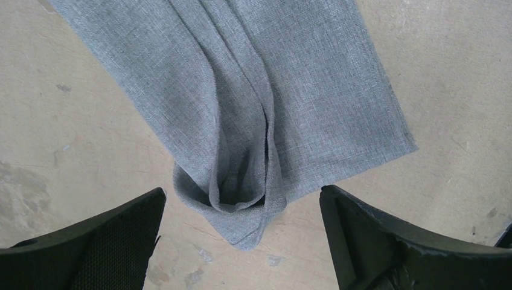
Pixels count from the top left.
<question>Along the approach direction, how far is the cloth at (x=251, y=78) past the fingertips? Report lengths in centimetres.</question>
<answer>Looks like 6.5 centimetres.</answer>
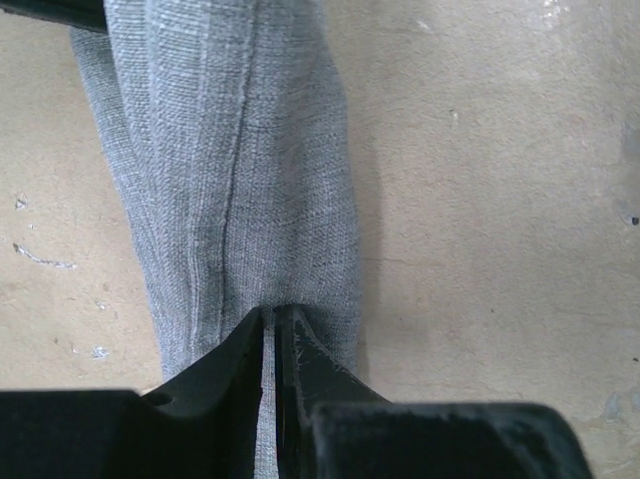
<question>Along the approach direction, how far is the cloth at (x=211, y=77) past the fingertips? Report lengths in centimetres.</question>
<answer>Looks like 1.7 centimetres.</answer>
